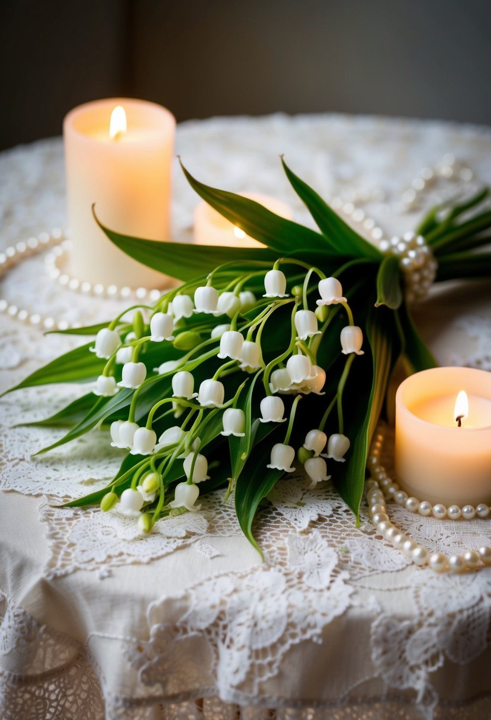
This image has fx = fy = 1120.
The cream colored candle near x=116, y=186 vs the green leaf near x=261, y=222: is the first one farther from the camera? yes
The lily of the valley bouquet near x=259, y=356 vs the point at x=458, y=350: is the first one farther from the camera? no
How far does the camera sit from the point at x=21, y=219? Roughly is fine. Looks like 82 cm.
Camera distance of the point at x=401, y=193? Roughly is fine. Estimated at 86 cm.
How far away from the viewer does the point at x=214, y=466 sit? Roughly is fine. Around 56 cm.
